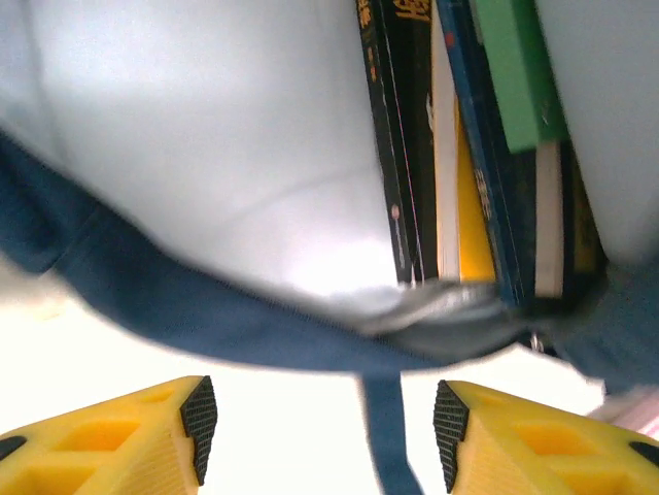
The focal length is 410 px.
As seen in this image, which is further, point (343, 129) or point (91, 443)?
point (343, 129)

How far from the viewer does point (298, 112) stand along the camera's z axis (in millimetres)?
217

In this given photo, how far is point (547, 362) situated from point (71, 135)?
0.334m

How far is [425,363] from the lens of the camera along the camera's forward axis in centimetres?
23.9

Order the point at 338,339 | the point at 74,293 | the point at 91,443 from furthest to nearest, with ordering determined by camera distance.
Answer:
the point at 338,339 > the point at 74,293 > the point at 91,443

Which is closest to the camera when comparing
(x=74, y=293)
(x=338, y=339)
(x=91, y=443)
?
(x=91, y=443)

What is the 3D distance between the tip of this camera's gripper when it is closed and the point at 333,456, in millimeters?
145

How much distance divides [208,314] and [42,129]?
4.54 inches

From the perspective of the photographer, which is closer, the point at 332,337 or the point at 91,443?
the point at 91,443

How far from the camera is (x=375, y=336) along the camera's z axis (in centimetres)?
23.7

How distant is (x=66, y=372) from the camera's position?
0.175 metres

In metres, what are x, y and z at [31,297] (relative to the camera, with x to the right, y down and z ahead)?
(-0.127, 0.020, 0.174)

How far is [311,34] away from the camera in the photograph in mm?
214

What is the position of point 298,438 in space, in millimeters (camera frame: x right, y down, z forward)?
(-13, 98, 211)

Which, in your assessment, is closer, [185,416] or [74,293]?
[185,416]

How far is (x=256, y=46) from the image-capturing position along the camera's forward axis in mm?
207

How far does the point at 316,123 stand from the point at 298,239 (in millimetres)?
64

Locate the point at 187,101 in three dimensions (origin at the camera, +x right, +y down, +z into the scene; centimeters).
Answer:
(-6.8, -7.5, 20.2)

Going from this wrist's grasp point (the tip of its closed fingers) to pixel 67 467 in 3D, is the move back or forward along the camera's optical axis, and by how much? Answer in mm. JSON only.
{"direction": "back", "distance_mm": 36}

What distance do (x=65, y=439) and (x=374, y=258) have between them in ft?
0.632

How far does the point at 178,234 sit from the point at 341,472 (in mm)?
153

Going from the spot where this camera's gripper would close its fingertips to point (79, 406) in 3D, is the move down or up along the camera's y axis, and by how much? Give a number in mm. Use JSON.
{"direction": "down", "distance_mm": 34}

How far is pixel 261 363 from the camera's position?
20.8cm

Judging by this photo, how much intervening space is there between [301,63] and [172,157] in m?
0.084

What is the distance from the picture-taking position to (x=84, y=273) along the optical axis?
0.181 m

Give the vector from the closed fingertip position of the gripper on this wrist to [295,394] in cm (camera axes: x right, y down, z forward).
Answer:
(-1.5, 4.1, 12.0)

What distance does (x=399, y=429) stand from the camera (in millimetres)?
234
